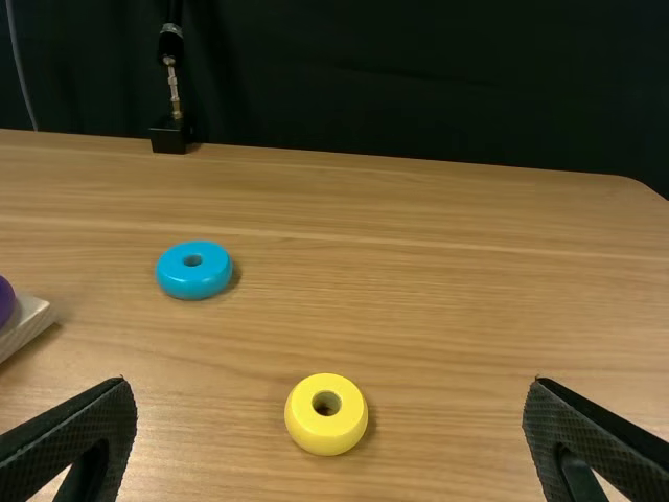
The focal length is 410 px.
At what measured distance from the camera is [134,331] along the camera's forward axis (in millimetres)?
300

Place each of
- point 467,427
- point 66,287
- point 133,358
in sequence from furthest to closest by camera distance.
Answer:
point 66,287 → point 133,358 → point 467,427

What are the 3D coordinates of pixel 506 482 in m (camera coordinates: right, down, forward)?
(0.101, 0.130, 0.226)

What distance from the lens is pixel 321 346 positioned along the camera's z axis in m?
0.299

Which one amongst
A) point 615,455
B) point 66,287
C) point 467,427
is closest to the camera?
point 615,455

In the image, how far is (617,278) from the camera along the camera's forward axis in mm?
396

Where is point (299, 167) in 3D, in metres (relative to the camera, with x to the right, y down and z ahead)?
(-0.039, -0.116, 0.554)

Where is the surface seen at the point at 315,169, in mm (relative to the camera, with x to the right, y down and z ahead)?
(-17, -113, 554)

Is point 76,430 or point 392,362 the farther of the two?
point 392,362

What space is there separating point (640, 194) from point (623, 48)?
223mm

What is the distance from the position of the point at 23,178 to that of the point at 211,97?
31.5 cm

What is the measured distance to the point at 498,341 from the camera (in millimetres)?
316

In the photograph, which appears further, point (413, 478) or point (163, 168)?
point (163, 168)

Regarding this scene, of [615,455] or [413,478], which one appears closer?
[615,455]

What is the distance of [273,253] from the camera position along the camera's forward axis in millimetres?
390

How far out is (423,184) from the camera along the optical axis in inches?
21.26

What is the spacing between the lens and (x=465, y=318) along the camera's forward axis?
13.19 inches

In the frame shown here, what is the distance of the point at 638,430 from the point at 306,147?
691 mm

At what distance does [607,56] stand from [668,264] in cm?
36.1

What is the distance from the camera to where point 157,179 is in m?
0.498

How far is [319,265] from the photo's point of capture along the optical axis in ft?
1.251

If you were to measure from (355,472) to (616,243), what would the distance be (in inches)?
15.94

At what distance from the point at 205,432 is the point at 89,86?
67.3cm
